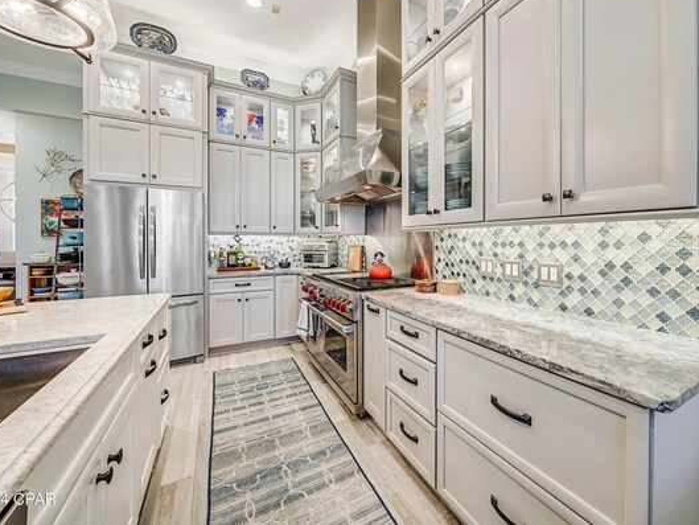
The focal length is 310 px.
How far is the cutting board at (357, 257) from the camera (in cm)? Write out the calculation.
Endpoints: (356, 244), (356, 271)
True size ≈ 32.4 cm
Apparent size = 271 - 244 = 27 px
Depth = focal length * true size / apparent size = 310 * 32.4 / 27 = 372.0 cm
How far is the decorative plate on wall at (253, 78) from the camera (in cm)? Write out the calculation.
Endpoints: (240, 76), (269, 83)
True size ≈ 38.0 cm
Apparent size = sqrt((269 - 240)^2 + (83 - 76)^2) = 30 px
Depth = focal length * true size / apparent size = 310 * 38.0 / 30 = 392.7 cm
